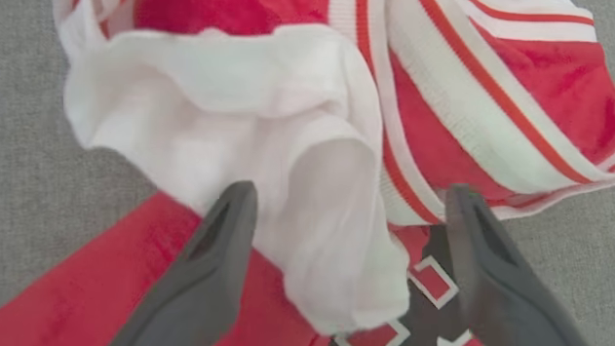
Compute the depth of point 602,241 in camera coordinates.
9.0 inches.
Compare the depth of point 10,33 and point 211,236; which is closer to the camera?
Point 211,236.
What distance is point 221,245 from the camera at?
3.5 inches.
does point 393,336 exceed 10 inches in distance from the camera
Nope.
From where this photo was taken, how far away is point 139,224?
6.8 inches.
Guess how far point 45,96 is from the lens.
7.0 inches.
